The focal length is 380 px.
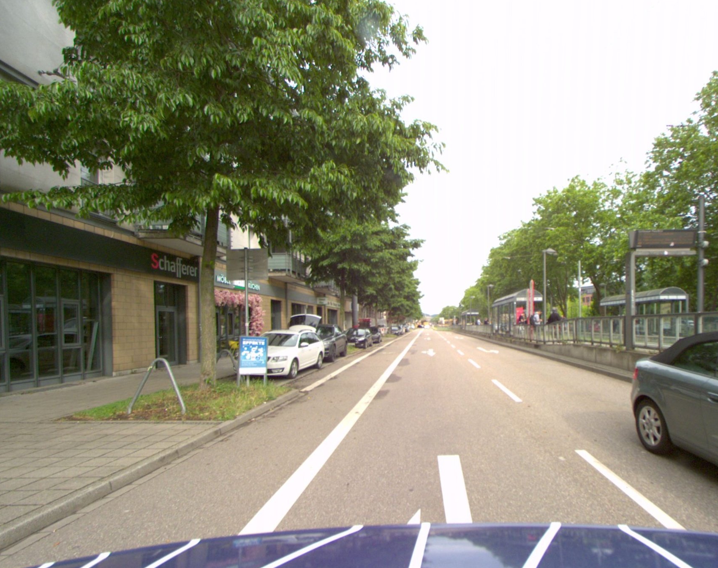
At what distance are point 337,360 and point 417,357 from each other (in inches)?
157

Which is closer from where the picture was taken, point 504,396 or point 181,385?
point 504,396

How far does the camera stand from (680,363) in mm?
3492

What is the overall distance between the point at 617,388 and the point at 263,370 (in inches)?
331

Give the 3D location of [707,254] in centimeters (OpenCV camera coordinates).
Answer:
(3001, -273, 2888)

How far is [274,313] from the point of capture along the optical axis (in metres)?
25.1

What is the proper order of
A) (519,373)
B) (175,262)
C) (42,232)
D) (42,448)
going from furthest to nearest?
1. (175,262)
2. (519,373)
3. (42,232)
4. (42,448)

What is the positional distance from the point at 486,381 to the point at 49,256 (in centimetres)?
1118

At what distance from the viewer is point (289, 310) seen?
85.8 ft

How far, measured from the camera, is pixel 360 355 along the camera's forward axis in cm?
2207

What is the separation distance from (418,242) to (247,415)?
18170mm

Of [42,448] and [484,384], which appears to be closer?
[42,448]

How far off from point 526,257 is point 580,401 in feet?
168

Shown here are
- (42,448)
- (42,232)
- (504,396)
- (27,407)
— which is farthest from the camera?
(42,232)

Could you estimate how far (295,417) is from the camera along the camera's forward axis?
24.7 feet

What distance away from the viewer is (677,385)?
3.30 meters

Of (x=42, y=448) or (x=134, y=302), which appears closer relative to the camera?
(x=42, y=448)

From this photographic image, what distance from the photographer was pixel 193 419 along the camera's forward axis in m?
7.01

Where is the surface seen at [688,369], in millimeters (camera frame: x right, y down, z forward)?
(3315, 829, 3282)

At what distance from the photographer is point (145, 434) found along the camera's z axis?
20.7 ft

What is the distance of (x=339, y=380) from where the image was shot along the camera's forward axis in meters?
12.2

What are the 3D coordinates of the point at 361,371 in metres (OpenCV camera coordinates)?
(0.19, 3.28, 14.22)

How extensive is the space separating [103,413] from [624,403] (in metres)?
9.84
